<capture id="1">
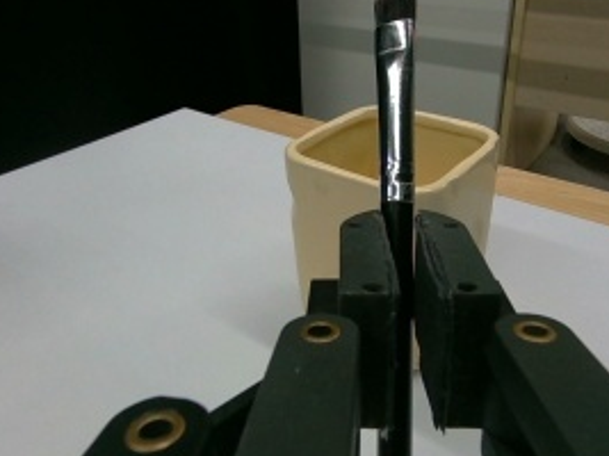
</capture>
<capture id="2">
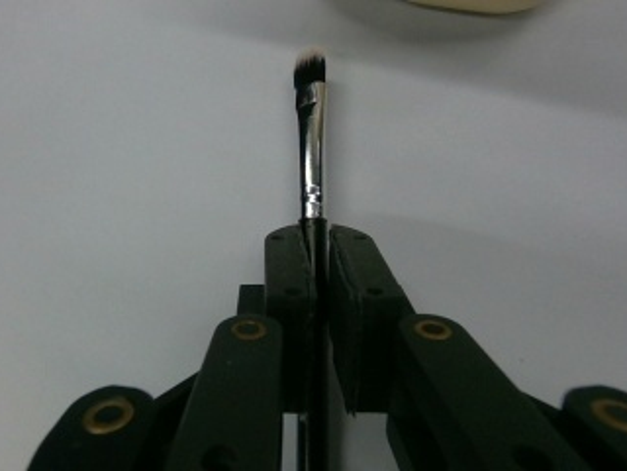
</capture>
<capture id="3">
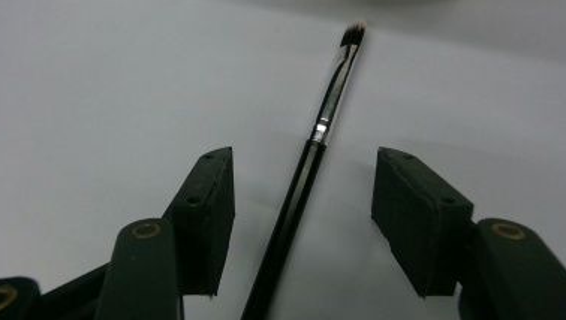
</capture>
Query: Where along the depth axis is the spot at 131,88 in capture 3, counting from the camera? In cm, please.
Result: 14.2 centimetres
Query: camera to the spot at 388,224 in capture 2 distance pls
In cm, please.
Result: 11.8 centimetres
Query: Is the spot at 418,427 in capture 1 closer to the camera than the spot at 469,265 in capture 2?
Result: no
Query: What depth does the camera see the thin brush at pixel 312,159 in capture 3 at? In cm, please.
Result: 11.7 centimetres
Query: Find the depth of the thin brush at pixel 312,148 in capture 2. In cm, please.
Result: 11.8 centimetres
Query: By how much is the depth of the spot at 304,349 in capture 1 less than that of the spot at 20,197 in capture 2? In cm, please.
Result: 7.5 centimetres
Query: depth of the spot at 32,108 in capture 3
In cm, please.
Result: 15.0 centimetres
